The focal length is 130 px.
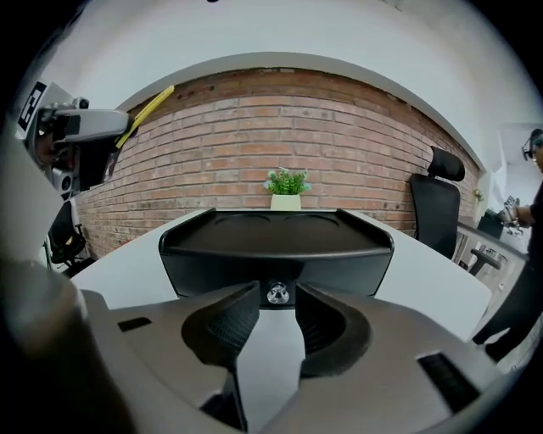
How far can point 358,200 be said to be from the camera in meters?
0.596

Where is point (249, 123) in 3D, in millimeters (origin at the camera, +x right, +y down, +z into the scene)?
(-106, -437, 506)

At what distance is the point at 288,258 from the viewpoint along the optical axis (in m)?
0.111

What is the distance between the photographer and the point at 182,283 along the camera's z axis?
0.120 meters

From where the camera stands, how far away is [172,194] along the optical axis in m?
0.603

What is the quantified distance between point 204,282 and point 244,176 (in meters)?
0.531

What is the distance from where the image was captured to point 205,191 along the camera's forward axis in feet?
1.960

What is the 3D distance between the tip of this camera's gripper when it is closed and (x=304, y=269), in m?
0.037

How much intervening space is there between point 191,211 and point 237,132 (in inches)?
18.39

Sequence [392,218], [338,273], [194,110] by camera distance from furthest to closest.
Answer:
[392,218], [194,110], [338,273]

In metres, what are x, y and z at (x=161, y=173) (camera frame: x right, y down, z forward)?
(-0.630, -0.254, 0.570)

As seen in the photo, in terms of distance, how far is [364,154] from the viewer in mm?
530

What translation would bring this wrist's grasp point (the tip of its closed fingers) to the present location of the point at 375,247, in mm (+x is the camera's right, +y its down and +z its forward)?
(116, -21, 7)

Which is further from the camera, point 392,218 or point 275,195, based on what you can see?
point 392,218

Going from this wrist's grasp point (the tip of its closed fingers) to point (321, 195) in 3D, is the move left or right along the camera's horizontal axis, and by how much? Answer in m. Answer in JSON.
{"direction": "right", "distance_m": 0.240}

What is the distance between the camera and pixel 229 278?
11.5 centimetres

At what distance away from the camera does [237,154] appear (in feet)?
1.797

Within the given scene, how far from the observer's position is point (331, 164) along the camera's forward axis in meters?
0.551

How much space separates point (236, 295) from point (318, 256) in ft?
0.251

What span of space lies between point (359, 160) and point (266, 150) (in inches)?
18.10

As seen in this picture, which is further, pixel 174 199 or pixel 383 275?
pixel 174 199

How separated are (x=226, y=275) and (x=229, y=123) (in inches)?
25.81

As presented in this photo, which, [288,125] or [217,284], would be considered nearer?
[217,284]

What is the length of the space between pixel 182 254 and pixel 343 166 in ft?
2.231

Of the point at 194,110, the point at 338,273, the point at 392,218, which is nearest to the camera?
the point at 338,273

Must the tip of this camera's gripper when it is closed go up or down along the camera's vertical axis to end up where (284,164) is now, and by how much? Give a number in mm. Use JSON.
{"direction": "up", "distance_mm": 301}

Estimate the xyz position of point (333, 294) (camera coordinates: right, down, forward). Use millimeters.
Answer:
(39, 50, 72)
